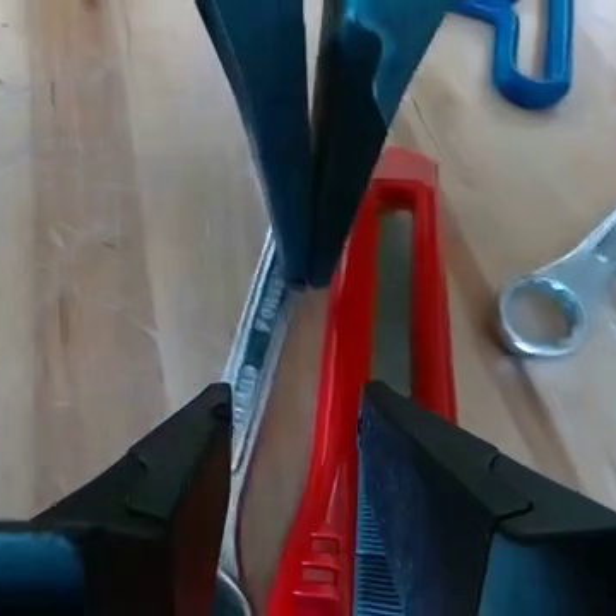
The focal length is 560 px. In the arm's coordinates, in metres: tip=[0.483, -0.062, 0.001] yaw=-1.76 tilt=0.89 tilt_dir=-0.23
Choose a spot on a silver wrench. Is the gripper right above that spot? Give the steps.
Silver wrench: pixel (260, 327)
Spot straight below the gripper: (299, 419)
Offset right in the image: about -0.008 m
Offset up in the image: about 0.020 m
Image right, in the arm's axes = (cos(yaw), sin(yaw)) = (cos(-1.76), sin(-1.76)) = (-0.188, -0.982)
Image up, in the arm's axes = (-sin(yaw), cos(yaw)) = (0.982, -0.188)
Move = offset right * image right + offset up * image up = -0.008 * (-0.188, -0.982) + 0.020 * (0.982, -0.188) = (0.021, 0.004) m
Goal = tip + move = (0.483, -0.062) + (0.021, 0.004) = (0.504, -0.058) m
Length of the move = sqrt(0.021^2 + 0.004^2) = 0.021 m
Lined up (within 0.02 m)? 0.021 >= 0.02, so no
